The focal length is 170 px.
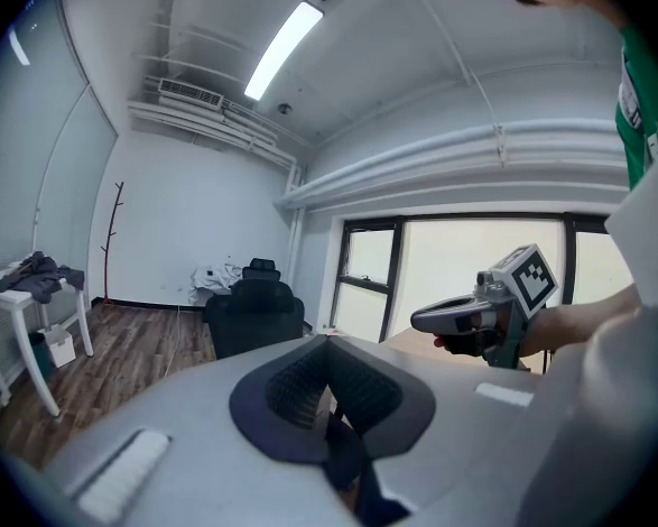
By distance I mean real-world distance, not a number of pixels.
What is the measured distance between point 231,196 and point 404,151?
8.035 feet

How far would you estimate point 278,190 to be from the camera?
281.3 centimetres

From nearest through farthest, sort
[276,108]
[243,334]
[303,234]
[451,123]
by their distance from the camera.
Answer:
[243,334] < [451,123] < [276,108] < [303,234]

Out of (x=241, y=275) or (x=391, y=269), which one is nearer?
(x=391, y=269)

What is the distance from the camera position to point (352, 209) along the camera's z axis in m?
2.092

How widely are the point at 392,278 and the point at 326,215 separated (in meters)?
1.321

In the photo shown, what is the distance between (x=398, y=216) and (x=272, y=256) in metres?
2.101

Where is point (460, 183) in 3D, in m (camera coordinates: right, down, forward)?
(1.118, -0.665, 1.143)

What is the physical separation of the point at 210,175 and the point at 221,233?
3.045ft

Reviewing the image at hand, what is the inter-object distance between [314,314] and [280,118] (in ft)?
10.017

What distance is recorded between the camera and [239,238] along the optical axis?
8.071ft

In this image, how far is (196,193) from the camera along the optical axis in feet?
6.446

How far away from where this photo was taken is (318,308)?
2.371m

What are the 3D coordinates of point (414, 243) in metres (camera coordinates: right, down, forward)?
(0.960, -0.215, 1.789)

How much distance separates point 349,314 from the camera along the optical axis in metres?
2.371

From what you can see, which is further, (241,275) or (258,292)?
(241,275)

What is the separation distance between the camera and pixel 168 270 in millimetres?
1849

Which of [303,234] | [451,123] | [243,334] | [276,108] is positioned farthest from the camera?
[303,234]

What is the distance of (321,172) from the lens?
2.500 meters

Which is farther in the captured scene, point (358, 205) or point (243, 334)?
point (358, 205)

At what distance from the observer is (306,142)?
95.55 inches

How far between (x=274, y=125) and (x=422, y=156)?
225.2 centimetres

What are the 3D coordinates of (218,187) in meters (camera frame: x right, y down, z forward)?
(-1.697, -1.147, 2.156)
